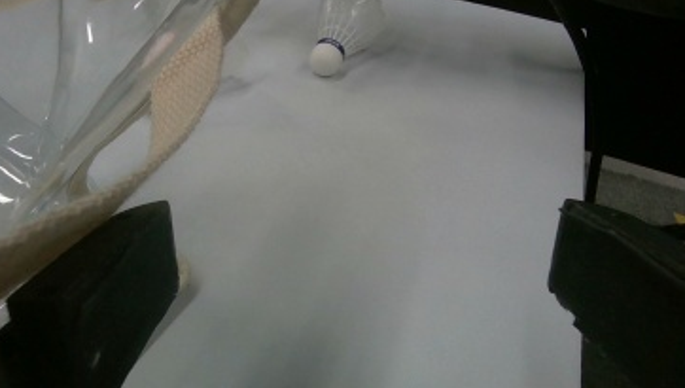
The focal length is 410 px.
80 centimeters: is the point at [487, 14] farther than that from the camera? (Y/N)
N
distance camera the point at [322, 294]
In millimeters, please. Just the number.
178
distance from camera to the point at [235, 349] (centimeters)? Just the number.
15.4
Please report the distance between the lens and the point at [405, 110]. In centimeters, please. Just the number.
30.7
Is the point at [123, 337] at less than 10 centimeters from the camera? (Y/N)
Y
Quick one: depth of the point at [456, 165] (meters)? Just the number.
0.264
